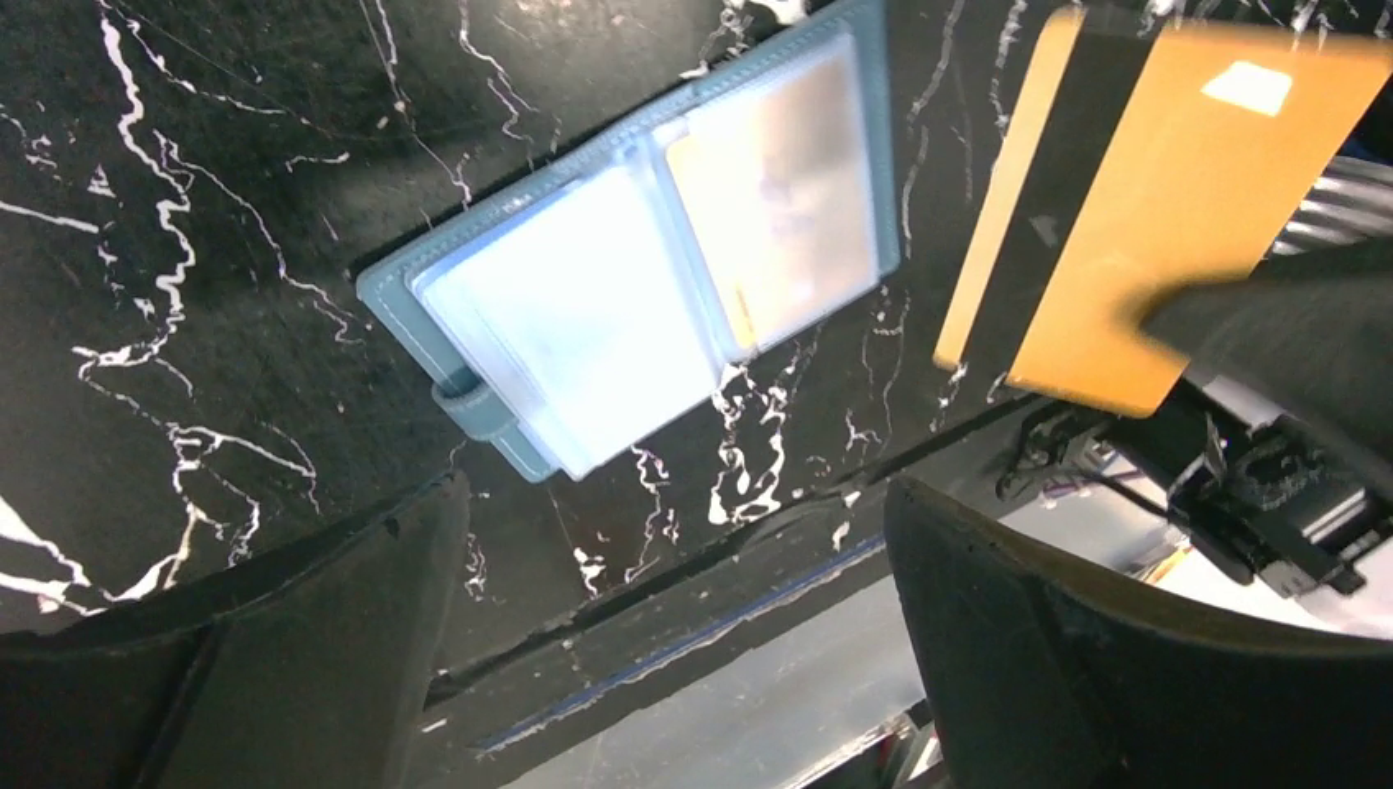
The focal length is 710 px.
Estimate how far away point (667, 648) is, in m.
0.41
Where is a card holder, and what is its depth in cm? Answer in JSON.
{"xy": [577, 303], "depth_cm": 20.1}
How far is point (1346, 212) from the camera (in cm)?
35.9
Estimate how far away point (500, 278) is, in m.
0.19
